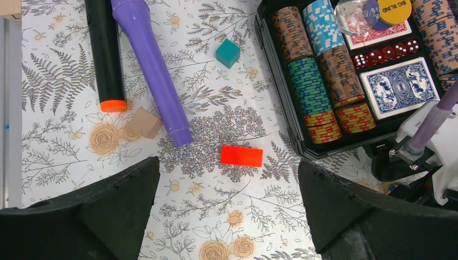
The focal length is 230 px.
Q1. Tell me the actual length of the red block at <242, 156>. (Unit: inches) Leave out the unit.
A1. 2.1

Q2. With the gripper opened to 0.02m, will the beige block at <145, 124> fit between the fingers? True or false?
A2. False.

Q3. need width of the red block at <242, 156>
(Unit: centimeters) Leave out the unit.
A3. 2.4

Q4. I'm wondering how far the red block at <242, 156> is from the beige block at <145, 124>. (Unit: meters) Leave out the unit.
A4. 0.133

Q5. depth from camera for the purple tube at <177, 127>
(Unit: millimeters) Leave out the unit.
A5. 303

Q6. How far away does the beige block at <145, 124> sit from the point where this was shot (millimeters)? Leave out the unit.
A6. 300

